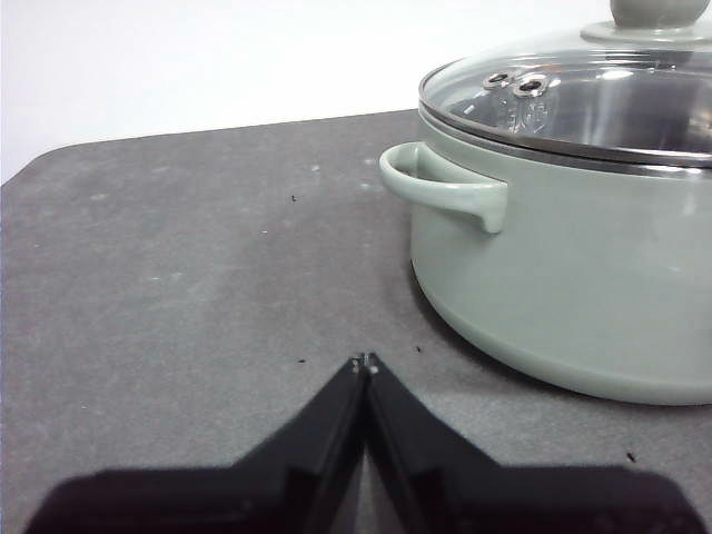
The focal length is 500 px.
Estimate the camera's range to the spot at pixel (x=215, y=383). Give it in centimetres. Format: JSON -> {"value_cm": 29.5}
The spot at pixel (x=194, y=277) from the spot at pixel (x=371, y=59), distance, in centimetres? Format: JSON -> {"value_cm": 48.2}
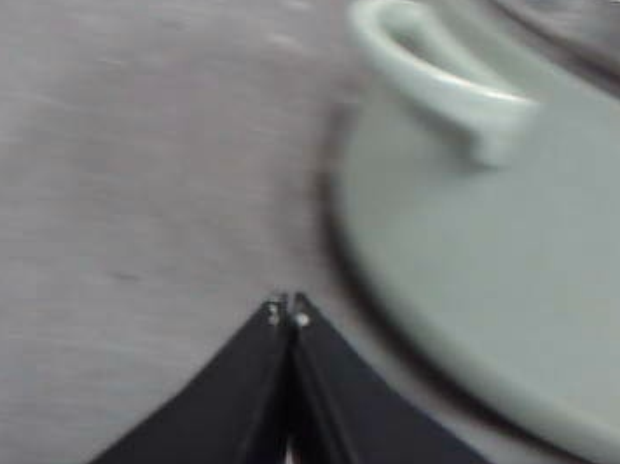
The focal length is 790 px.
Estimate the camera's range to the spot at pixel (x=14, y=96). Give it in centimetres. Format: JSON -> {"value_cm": 38.1}
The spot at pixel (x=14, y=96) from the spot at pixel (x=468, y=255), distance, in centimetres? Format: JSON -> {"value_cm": 24.0}
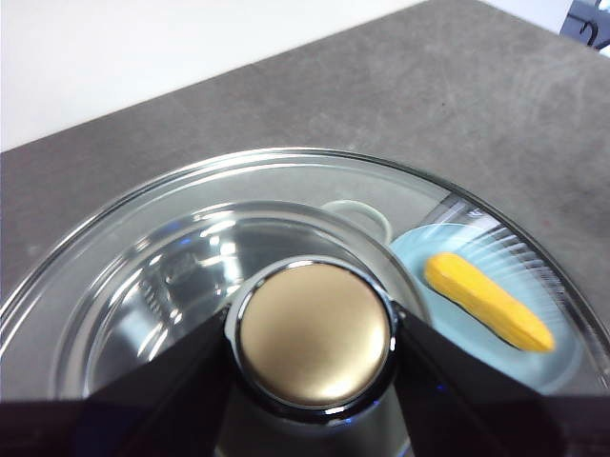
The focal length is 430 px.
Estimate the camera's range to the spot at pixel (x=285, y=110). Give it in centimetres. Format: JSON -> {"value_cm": 66.5}
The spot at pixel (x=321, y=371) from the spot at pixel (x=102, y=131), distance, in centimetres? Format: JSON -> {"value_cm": 63.6}
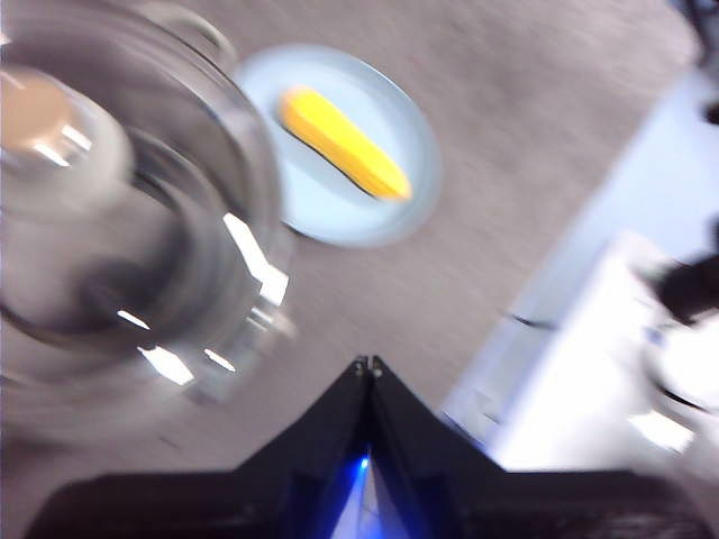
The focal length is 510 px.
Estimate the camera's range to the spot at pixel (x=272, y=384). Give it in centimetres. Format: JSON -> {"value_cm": 40.5}
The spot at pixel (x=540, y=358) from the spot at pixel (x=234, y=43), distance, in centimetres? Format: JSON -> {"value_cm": 42.6}
